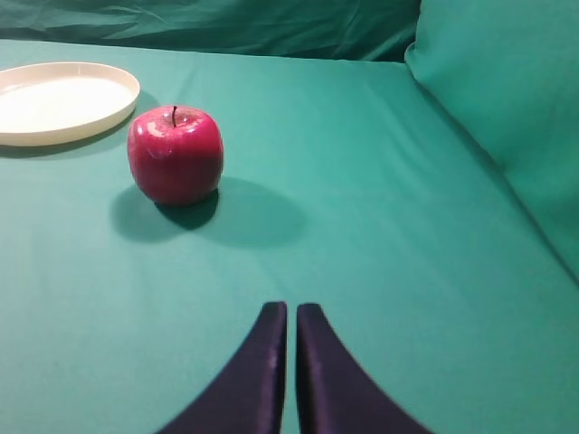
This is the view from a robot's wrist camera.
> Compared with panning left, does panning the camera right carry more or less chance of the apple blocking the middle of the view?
less
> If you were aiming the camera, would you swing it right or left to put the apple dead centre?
left
